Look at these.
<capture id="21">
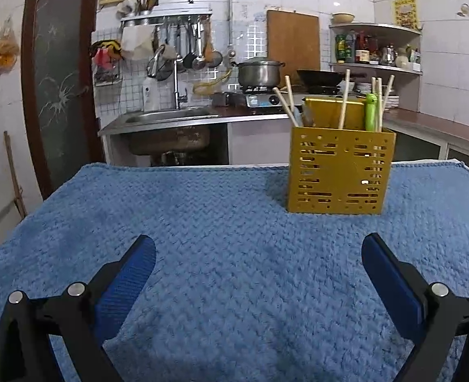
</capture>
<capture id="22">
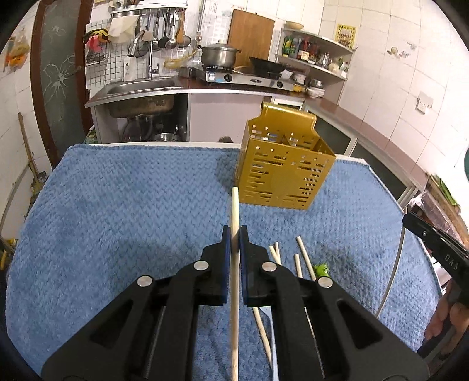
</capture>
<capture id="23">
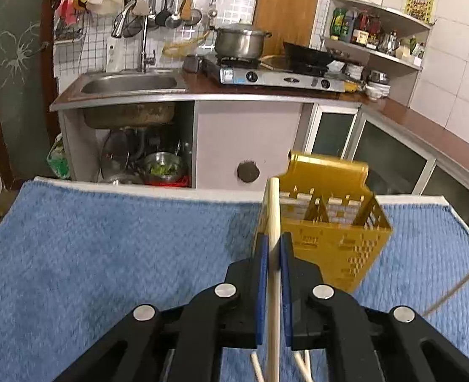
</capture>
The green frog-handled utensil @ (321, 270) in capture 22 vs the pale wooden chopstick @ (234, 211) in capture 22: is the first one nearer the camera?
no
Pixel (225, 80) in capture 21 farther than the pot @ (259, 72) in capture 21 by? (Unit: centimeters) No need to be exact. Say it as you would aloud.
thirty-one centimetres
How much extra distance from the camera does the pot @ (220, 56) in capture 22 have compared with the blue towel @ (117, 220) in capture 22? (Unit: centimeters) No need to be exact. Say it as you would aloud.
seventy-two centimetres
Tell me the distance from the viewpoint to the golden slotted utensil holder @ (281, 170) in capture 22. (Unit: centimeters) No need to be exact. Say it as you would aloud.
twenty-eight centimetres
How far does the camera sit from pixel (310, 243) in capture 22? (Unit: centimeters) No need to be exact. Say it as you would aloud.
twenty-nine centimetres
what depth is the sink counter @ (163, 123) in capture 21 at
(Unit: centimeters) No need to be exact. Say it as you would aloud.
one hundred six centimetres
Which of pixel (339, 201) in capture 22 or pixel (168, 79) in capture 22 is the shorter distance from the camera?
pixel (339, 201) in capture 22
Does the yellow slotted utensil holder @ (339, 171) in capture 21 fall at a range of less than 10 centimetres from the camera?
no
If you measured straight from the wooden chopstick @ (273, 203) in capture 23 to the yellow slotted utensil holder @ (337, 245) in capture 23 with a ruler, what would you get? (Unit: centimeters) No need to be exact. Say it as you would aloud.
eighteen centimetres
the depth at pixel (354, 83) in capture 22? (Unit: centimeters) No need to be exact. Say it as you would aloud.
one hundred twenty-seven centimetres
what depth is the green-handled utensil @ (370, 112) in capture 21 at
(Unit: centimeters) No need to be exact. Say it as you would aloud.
thirty-five centimetres
